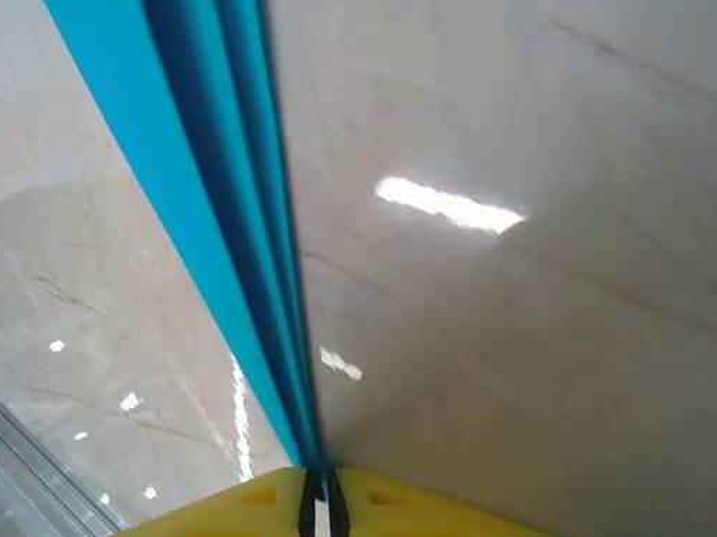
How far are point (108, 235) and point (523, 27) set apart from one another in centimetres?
8.7

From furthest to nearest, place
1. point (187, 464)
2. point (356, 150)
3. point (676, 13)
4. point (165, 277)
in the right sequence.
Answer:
point (187, 464) → point (165, 277) → point (356, 150) → point (676, 13)

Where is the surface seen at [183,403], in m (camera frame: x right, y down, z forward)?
(-0.038, 0.029, 0.116)

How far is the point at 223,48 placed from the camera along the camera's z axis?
0.07 metres

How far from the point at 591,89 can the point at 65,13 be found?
76mm

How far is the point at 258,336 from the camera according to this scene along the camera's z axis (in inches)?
3.37

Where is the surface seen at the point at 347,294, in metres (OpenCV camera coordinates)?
(-0.002, 0.003, 0.073)

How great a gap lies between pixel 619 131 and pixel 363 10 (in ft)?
0.09

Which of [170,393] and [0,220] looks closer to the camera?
[170,393]

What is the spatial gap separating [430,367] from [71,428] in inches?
6.03

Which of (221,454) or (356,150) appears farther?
(221,454)

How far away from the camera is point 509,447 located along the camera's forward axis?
0.221ft

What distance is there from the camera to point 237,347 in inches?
3.56

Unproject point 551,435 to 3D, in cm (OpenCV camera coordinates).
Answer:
(2.1, 1.9, 6.3)

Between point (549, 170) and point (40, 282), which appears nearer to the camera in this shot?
point (549, 170)

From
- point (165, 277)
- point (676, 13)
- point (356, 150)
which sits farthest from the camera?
point (165, 277)

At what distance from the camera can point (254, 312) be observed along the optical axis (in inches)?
3.31

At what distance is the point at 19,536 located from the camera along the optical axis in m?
0.34

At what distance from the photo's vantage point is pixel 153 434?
0.439 ft

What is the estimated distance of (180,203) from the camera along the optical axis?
8.4cm

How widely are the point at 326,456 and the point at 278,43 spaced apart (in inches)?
2.50

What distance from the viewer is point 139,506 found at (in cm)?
16.3
